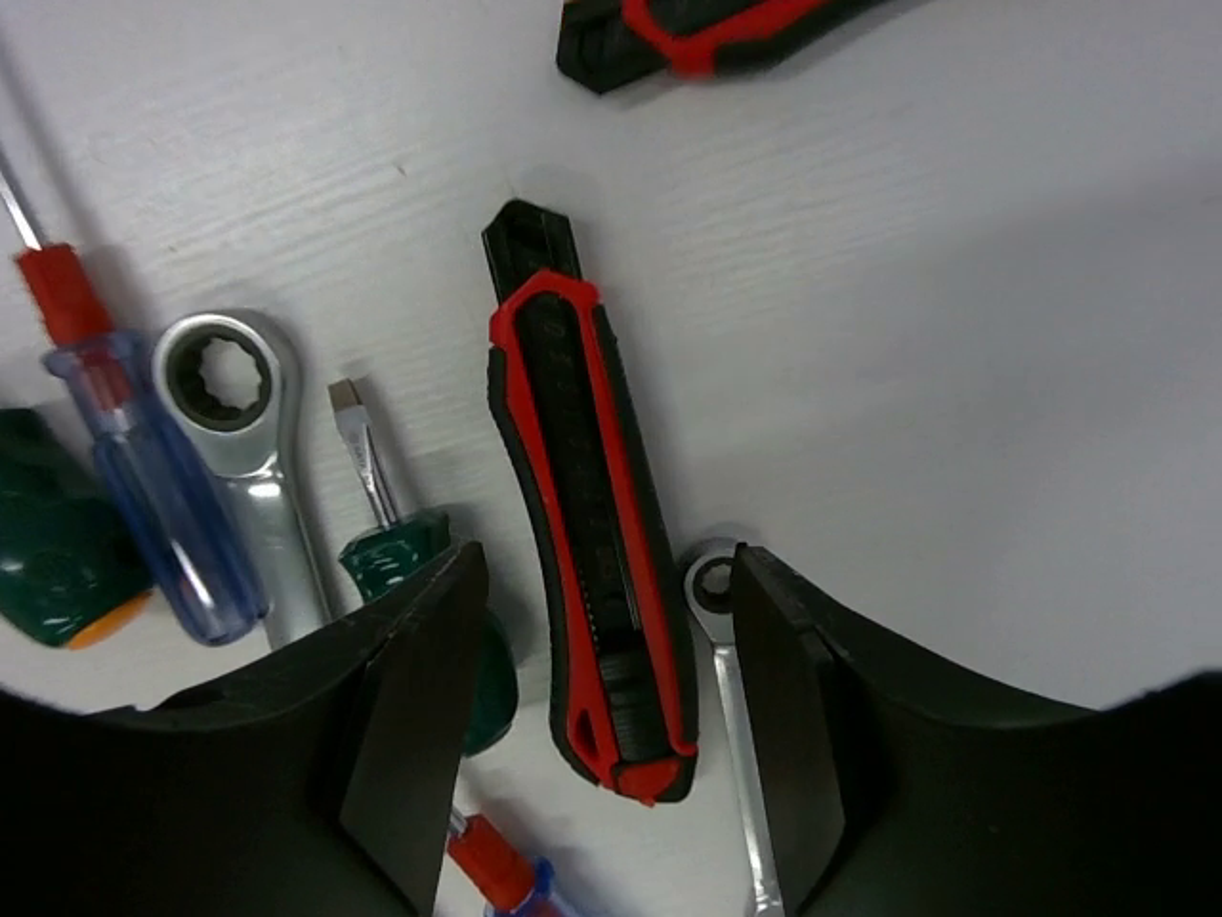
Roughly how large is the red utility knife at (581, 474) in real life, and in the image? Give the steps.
True size ≈ 15.3 cm
Endpoints: (530, 202), (644, 803)
Size in the image = sqrt((644 - 530)^2 + (803 - 202)^2) = 612 px
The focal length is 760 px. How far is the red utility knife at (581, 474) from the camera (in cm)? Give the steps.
Distance = focal length * true size / size in the image = 760 * 15.3 / 612 = 19.0 cm
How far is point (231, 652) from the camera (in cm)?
20.5
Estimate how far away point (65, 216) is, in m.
0.17
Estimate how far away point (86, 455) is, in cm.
18.5
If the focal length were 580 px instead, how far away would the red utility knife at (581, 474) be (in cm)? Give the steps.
Distance = focal length * true size / size in the image = 580 * 15.3 / 612 = 14.5 cm
